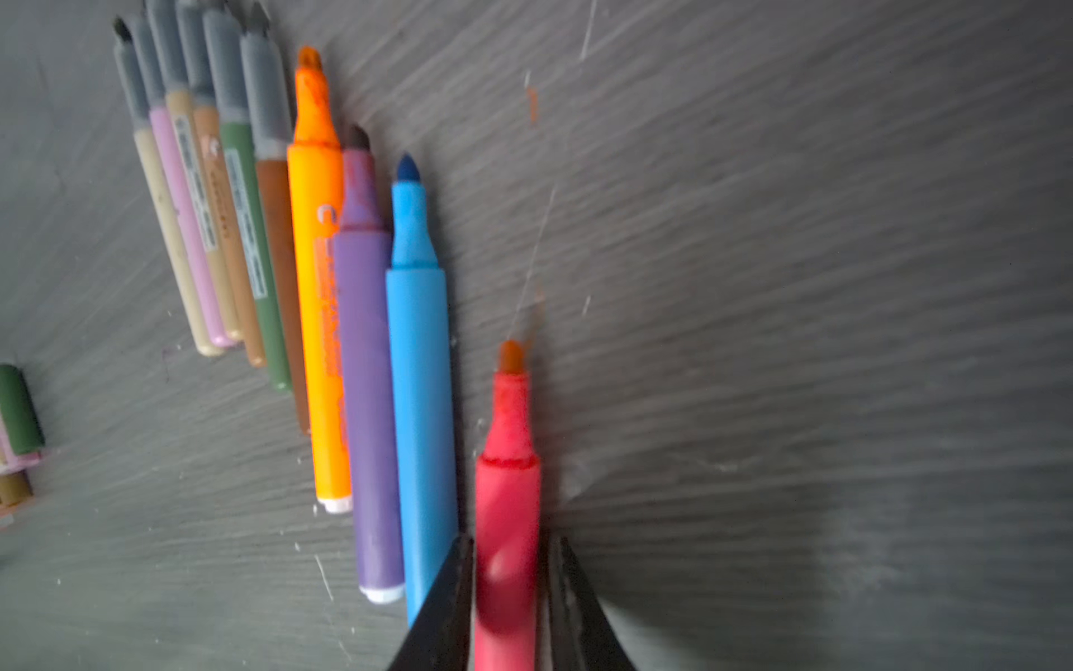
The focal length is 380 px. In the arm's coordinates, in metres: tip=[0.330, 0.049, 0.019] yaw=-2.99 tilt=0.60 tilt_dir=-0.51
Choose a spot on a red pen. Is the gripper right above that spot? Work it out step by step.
Red pen: pixel (508, 464)
Spot straight below the gripper: (510, 553)
Error right in the image ≈ 0.003 m
Error up in the image ≈ 0.025 m
Image right, in the arm's axes = (cos(yaw), sin(yaw)) = (cos(-2.99), sin(-2.99)) = (-0.989, -0.151)
Image up, in the arm's axes = (-sin(yaw), cos(yaw)) = (0.151, -0.989)
Move = error right × image right + error up × image up = 0.003 × (-0.989, -0.151) + 0.025 × (0.151, -0.989) = (0.001, -0.025) m
Goal = tip + move = (0.330, 0.049) + (0.001, -0.025) = (0.331, 0.024) m
Length of the move = √(0.001² + (-0.025)²) = 0.025 m
Lined up (within 0.02 m)? 0.025 ≥ 0.02, so no
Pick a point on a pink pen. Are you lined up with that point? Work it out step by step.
Pink pen: pixel (136, 22)
Spot straight below the gripper: (510, 553)
Error right in the image ≈ -0.140 m
Error up in the image ≈ 0.149 m
Image right, in the arm's axes = (cos(yaw), sin(yaw)) = (cos(-2.99), sin(-2.99)) = (-0.989, -0.151)
Image up, in the arm's axes = (-sin(yaw), cos(yaw)) = (0.151, -0.989)
Move = error right × image right + error up × image up = -0.140 × (-0.989, -0.151) + 0.149 × (0.151, -0.989) = (0.161, -0.126) m
Goal = tip + move = (0.330, 0.049) + (0.161, -0.126) = (0.491, -0.077) m
Length of the move = √(0.161² + (-0.126)²) = 0.204 m
Lined up (within 0.02 m)? 0.204 ≥ 0.02, so no
